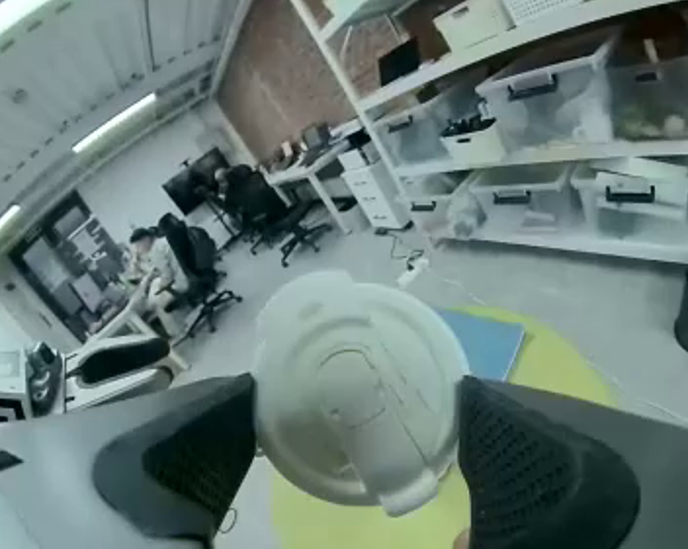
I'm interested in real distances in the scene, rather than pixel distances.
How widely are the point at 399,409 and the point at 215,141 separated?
635.8 cm

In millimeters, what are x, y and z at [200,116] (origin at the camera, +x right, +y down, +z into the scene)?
(-2862, -3036, 5023)

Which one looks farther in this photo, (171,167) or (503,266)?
(171,167)

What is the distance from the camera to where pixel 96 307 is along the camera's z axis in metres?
2.653

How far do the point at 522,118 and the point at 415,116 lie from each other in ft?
1.721

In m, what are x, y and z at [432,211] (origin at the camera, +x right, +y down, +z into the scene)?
(0.489, -0.340, 1.558)

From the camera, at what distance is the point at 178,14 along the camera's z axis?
228.1 cm

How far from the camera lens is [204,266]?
297.1 cm

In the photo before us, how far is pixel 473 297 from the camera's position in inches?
56.71

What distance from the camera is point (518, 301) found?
4.131ft

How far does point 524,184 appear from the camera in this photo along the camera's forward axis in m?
1.060

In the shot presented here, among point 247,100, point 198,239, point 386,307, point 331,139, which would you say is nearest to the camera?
point 386,307

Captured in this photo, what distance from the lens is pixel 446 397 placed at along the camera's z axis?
0.302 ft

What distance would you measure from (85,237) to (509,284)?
22.698 feet

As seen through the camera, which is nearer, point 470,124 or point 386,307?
point 386,307

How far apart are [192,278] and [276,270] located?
90.2 cm

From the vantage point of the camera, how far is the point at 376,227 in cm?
259.4

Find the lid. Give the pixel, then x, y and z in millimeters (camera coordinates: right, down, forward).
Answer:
[354, 419], at (3, 47, 93)
